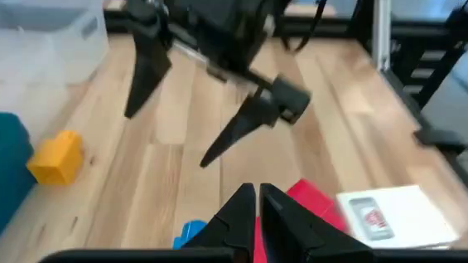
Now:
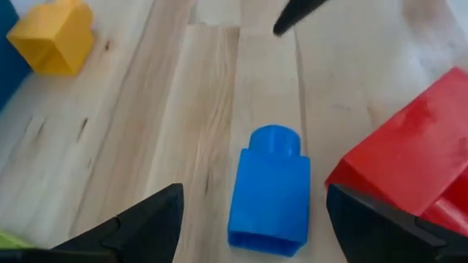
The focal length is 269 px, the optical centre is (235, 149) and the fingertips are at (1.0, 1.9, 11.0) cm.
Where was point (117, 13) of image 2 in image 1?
[98, 135]
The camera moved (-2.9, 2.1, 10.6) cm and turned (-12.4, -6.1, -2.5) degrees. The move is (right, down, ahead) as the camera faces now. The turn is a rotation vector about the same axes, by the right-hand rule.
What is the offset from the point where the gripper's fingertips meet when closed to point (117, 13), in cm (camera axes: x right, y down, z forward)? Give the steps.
Match in image 1: (98, 135)
Lens distortion: small
Corrected for the turn = (98, 135) rotated by (12.4, 6.1, 2.5) degrees = (130, 72)
Disparity in y = 72 - 13 = 59 px
Pixels from centre = 72 - 149 = -77 px
Depth = (focal length * move down - pixels from centre * move ahead) / disparity = (269 * 2.1 - (-77) * 10.6) / 59 = (564.9 - (-816.2)) / 59 = 1381.1 / 59 = 23.4 cm
Right of the camera ~ -10.4 cm
Down from the camera ~ -11.9 cm
From the fingertips = (right, down, depth) - fingertips = (-10.4, -11.9, 23.4) - (1.0, 1.9, 11.0) = (-11.4, -13.8, 12.4) cm
Would closing now pinch that exact spot? no
